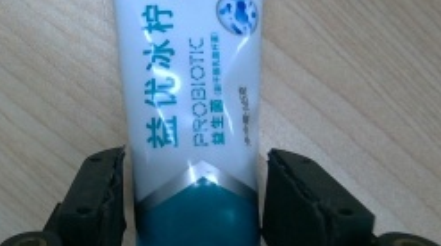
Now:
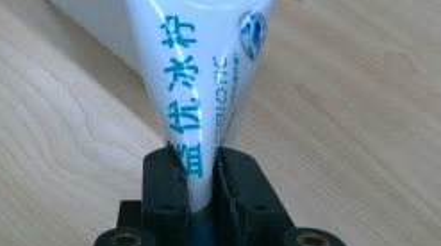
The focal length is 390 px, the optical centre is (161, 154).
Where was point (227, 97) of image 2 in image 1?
moved
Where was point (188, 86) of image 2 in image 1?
moved
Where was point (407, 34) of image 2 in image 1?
out of view
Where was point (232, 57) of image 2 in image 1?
moved
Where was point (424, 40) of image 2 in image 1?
out of view
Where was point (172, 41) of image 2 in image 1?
moved
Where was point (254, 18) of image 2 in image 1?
moved
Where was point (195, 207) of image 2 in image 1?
moved
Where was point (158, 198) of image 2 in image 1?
on the gripper
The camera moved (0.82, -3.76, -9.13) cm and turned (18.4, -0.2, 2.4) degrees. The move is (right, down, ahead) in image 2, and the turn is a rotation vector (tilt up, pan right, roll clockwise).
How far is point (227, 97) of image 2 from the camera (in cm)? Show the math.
Same point in image 1: it moved, so can't triangulate
Estimated depth ≈ 9.1 cm
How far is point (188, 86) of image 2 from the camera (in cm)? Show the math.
Same point in image 1: it moved, so can't triangulate
Estimated depth ≈ 9.1 cm
